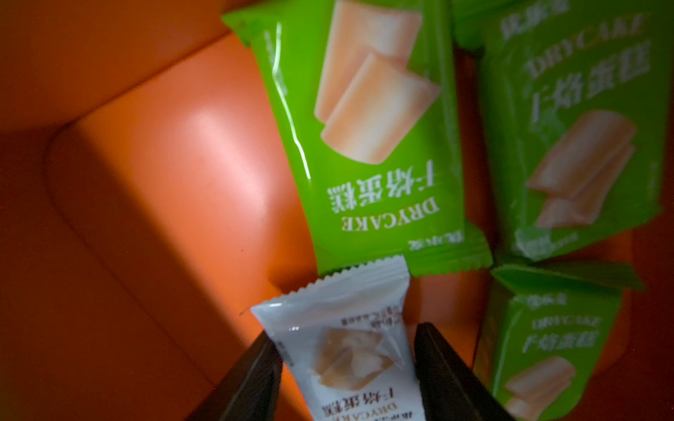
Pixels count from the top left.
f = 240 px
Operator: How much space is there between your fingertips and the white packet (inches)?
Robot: roughly 0.8 in
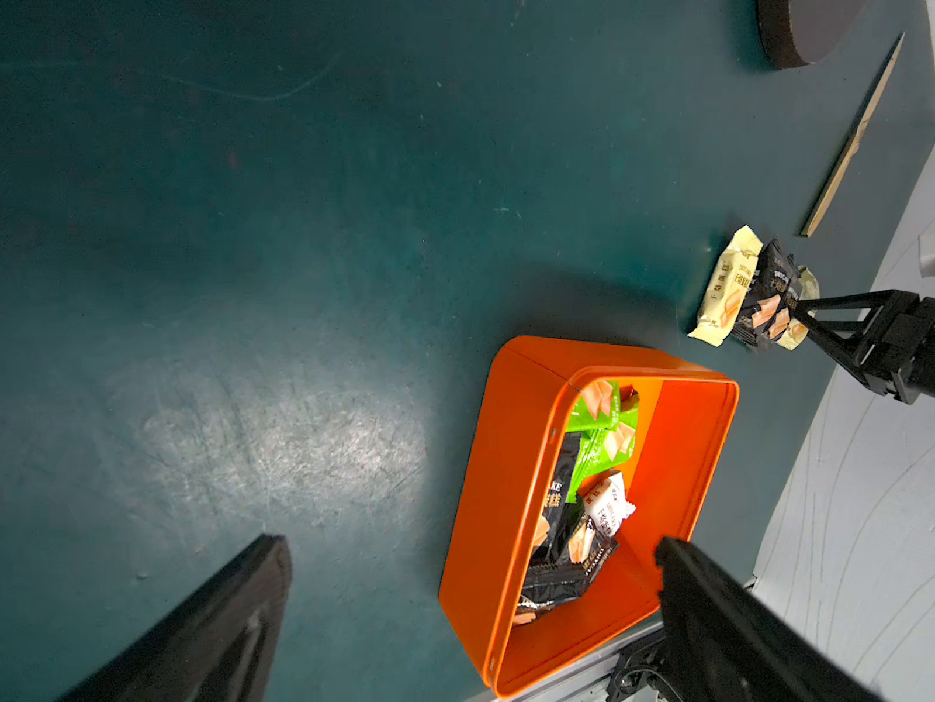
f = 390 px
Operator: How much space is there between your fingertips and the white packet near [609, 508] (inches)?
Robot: roughly 9.6 in
